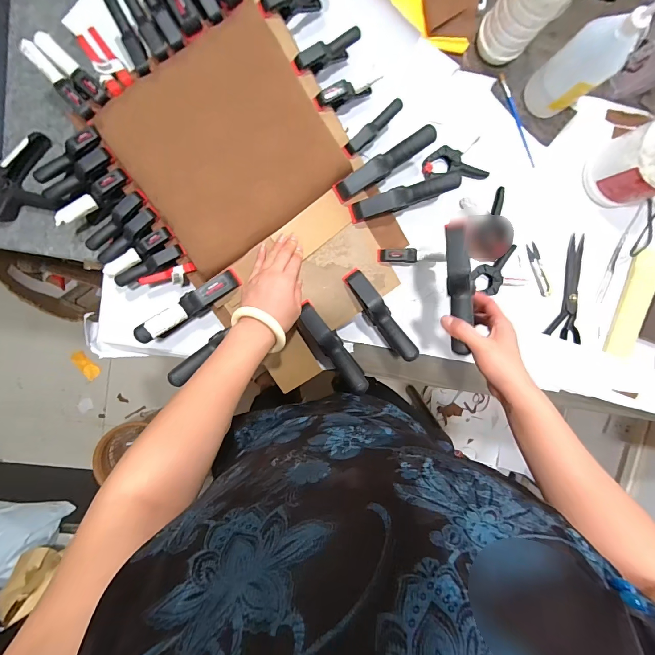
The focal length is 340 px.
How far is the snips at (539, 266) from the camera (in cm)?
64.3
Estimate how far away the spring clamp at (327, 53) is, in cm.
52.4
